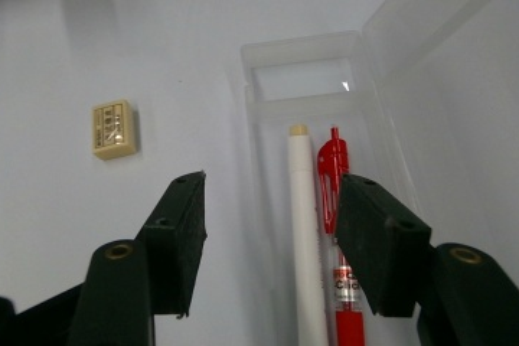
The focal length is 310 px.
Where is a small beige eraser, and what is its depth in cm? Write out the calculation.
Pixel: (114, 144)
Edge pixels: (109, 102), (115, 157)
Apparent size = √((115 − 109)² + (157 − 102)²) = 55 px
Physical size ≈ 3.4 cm
Distance from the camera = focal length × physical size ÷ apparent size = 310 × 3.4 ÷ 55 = 19.2 cm
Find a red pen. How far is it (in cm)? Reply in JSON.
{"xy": [333, 162], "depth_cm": 16.3}
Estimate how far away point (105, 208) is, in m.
0.18
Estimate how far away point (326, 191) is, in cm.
16.3
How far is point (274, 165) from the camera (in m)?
0.18
